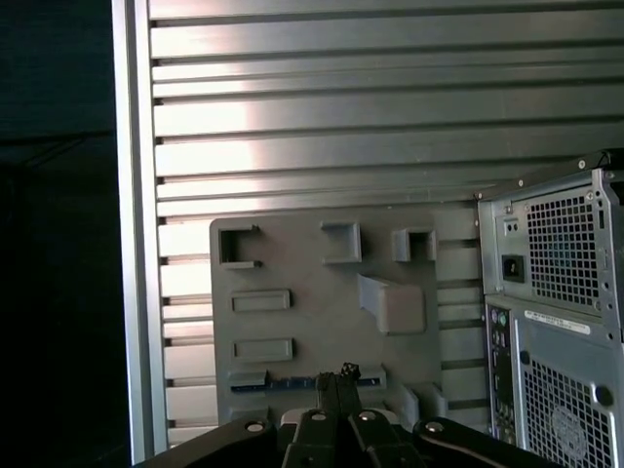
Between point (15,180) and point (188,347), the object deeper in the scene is point (15,180).
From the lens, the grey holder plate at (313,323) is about 37cm away.
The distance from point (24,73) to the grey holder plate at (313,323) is 141cm.
